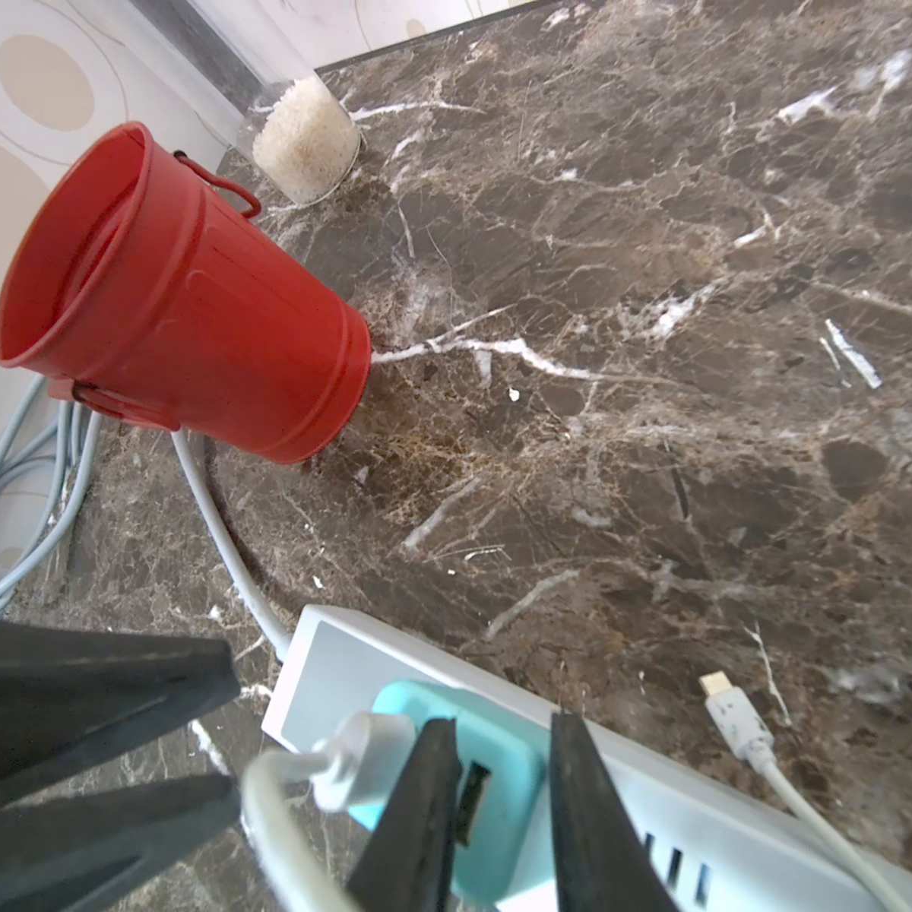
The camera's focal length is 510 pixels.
Operator: At what distance from the camera does the white power strip appear? (Unit: m) Digits only.
Robot: 0.111
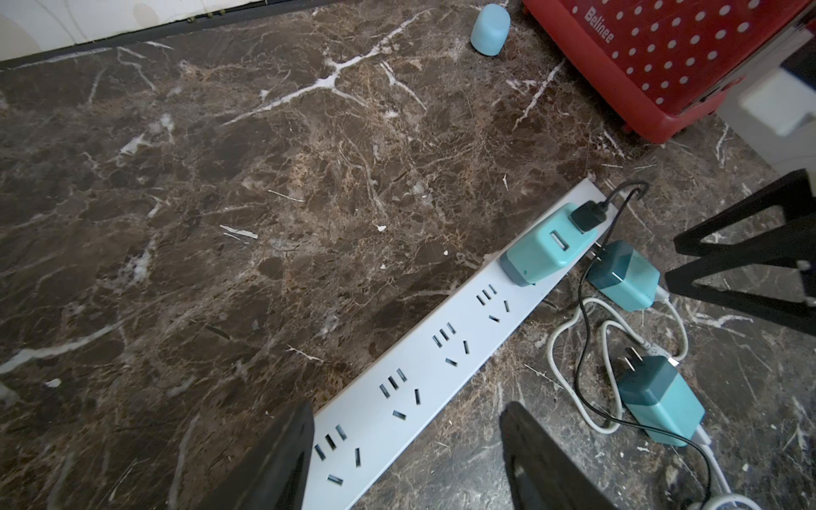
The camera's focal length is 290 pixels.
Operator: At what distance from the camera does the white power strip appear? (Unit: m) Digits only.
Robot: 0.158
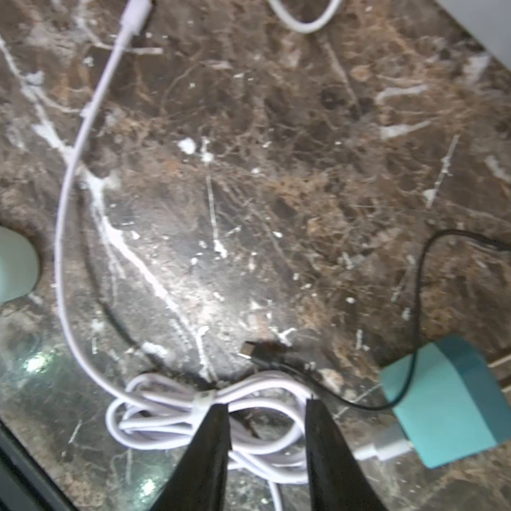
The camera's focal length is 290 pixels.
Operator: At what distance from the camera does the teal charger appear? (Unit: m) Digits only.
Robot: 0.125
